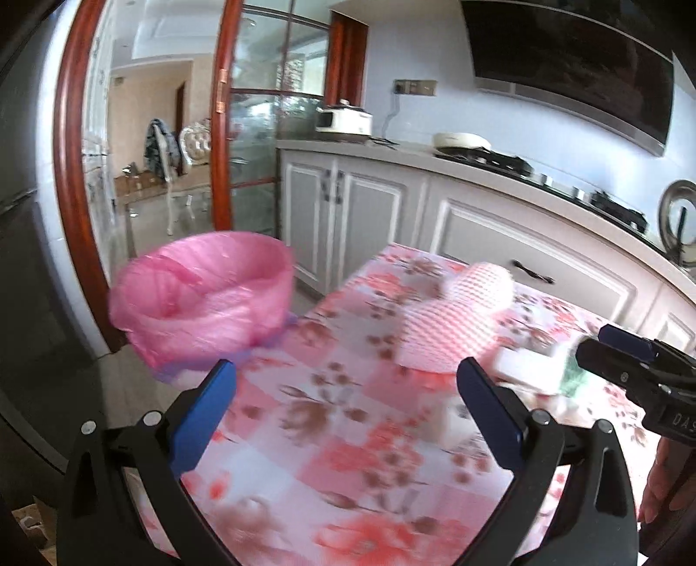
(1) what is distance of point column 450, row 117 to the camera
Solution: ~105.0 centimeters
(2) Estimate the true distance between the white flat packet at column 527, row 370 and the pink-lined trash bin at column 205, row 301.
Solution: ~33.3 centimeters
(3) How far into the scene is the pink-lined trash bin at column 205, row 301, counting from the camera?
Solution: ~22.8 centimeters
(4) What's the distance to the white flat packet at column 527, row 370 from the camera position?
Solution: ~22.8 centimeters
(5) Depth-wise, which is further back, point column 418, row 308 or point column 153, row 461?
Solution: Point column 418, row 308
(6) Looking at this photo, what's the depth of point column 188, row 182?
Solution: ~211.1 centimeters
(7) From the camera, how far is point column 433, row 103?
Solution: ~107.1 centimeters
